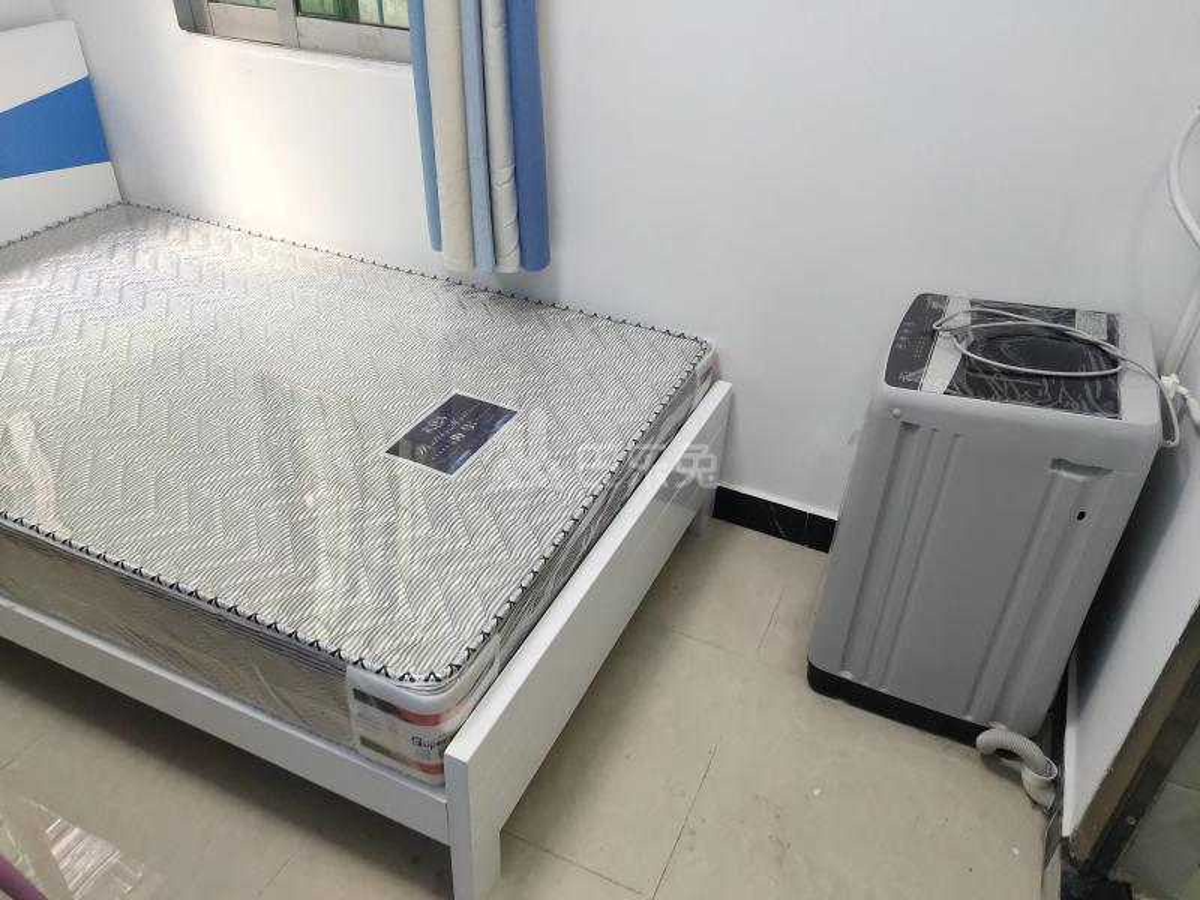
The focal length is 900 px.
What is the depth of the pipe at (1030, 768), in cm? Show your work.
Endpoints: (980, 732), (1055, 801)
Real size ≈ 19.6 cm
Size in the image = √((1055 − 980)² + (801 − 732)²) = 102 px
Depth = focal length × real size ÷ size in the image = 900 × 19.6 ÷ 102 = 172.9 cm
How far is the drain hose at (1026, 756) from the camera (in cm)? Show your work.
Endpoints: (980, 732), (1055, 800)
Real size ≈ 19.5 cm
Size in the image = √((1055 − 980)² + (800 − 732)²) = 101 px
Depth = focal length × real size ÷ size in the image = 900 × 19.5 ÷ 101 = 173.8 cm
